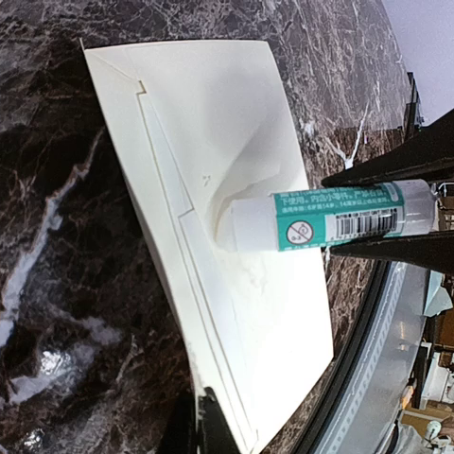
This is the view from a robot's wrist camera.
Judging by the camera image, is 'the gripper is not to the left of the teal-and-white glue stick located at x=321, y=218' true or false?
false
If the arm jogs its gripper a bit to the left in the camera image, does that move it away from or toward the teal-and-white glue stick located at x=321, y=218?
away from
